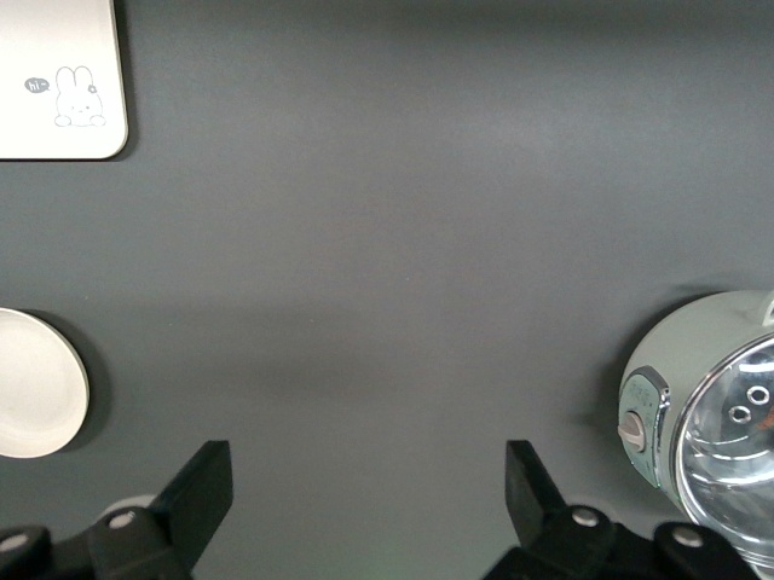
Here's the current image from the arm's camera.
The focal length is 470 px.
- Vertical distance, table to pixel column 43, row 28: 0.0 inches
